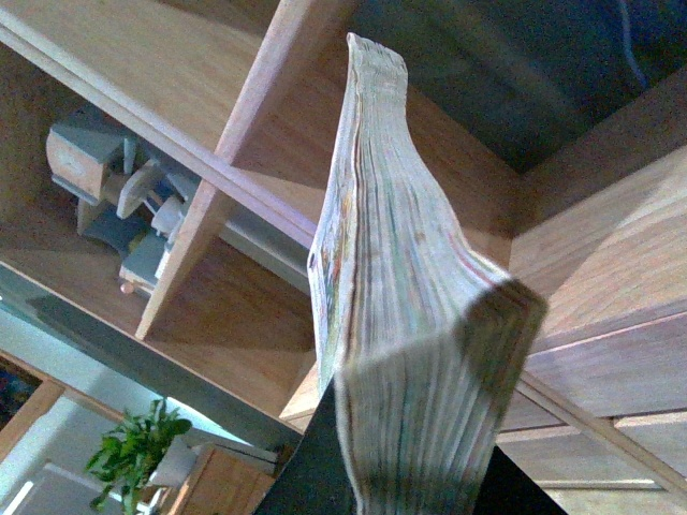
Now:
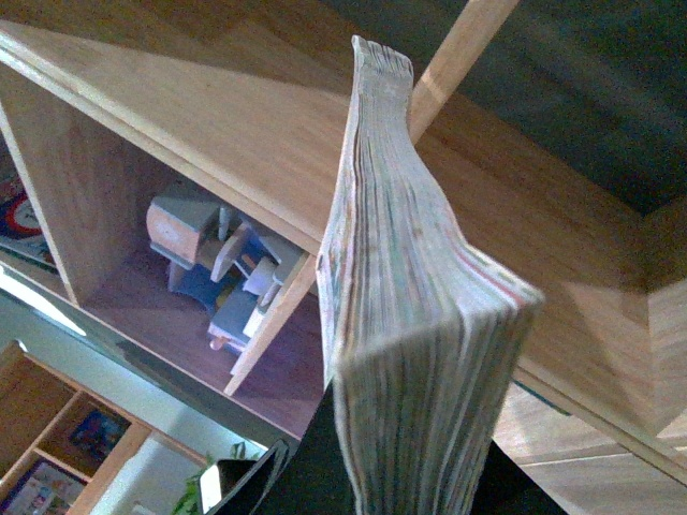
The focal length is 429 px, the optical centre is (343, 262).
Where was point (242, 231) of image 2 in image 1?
[149, 167]
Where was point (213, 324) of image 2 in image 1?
[124, 268]
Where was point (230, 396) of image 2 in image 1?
[141, 340]
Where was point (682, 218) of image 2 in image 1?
[547, 177]
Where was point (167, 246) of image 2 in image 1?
[71, 179]
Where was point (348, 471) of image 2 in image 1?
on the gripper
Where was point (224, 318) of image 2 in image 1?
[137, 262]
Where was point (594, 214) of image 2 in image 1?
[477, 168]
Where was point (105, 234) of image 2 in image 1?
[2, 166]
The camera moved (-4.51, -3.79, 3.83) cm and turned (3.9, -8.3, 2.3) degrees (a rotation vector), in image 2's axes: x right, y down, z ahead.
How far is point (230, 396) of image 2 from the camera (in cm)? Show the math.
Same point in image 1: (141, 340)
Lens distortion: small
Corrected for the turn = (141, 340) rotated by (-3.9, 8.3, -2.3) degrees = (214, 372)
Parallax in y = 372 - 396 = -24 px
Pixels from centre = 372 - 262 = 110 px
Depth = (focal length * move down - pixels from centre * move ahead) / parallax = (429 * (-3.79) - 110 * 3.83) / (-24) = (-1625.91 - 421.3) / (-24) = -2047.21 / (-24) = 85.3 cm
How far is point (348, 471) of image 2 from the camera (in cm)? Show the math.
Same point in image 1: it moves with the camera, so can't triangulate
Depth ≈ 6.1 cm
